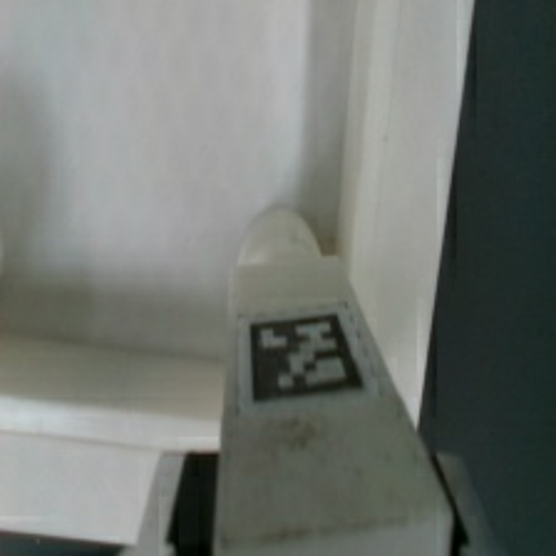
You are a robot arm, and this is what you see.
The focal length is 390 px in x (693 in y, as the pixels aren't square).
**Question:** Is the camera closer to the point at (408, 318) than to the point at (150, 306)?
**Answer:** yes

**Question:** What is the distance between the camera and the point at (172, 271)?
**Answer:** 14.2 cm

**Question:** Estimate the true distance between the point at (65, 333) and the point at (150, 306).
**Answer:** 3.1 cm

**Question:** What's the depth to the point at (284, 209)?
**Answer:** 13.9 cm

